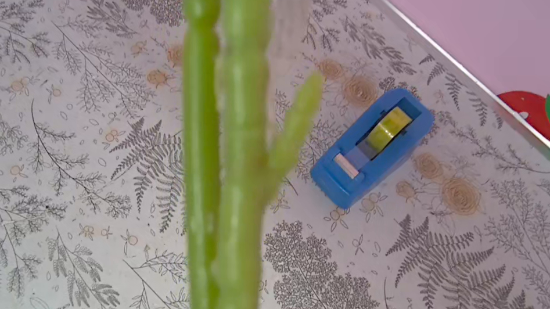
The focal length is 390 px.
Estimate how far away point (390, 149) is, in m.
0.37
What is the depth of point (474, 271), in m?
0.38
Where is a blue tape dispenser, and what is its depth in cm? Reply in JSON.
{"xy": [387, 131], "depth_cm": 36.3}
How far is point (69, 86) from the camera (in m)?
0.42
